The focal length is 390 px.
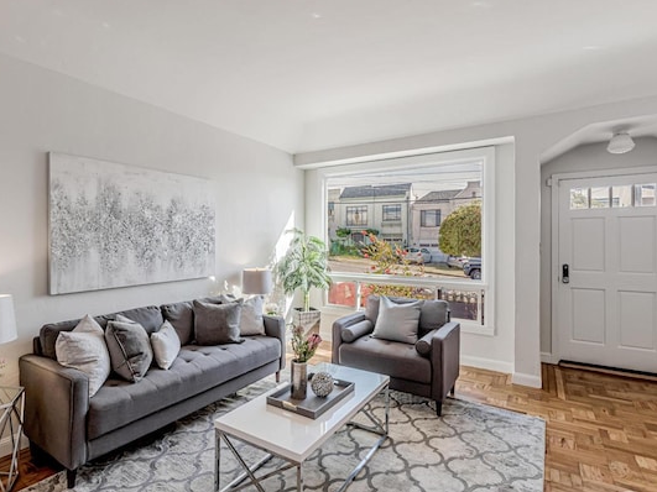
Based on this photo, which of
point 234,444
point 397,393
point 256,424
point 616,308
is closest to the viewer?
point 256,424

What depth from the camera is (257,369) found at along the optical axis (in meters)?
3.43

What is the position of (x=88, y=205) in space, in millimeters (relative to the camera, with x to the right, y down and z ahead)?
(-1891, -317, 2924)

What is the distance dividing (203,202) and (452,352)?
277 centimetres

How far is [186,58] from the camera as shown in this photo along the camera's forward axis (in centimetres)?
311

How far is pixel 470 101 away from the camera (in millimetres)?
3927

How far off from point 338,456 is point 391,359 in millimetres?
962

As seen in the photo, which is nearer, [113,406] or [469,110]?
[113,406]

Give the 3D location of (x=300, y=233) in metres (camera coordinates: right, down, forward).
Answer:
(-0.40, -0.18, 5.30)

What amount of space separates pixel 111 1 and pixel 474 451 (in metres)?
3.74

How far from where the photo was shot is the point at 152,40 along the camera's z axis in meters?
2.81

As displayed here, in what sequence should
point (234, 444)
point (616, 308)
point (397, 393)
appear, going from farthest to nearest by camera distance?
point (616, 308)
point (397, 393)
point (234, 444)

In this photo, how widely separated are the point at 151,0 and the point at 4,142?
1.37 m

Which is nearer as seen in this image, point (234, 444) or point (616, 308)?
point (234, 444)

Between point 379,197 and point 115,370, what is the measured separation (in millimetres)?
3740

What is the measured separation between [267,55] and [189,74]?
30.9 inches

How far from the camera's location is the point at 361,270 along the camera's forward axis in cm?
532

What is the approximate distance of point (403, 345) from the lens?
11.3 feet

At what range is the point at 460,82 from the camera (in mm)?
3632

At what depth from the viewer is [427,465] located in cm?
246

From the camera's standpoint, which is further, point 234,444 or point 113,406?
point 234,444

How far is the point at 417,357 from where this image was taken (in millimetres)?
3150

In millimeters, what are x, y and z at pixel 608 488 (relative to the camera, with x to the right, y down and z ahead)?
(1598, 1396, 2302)
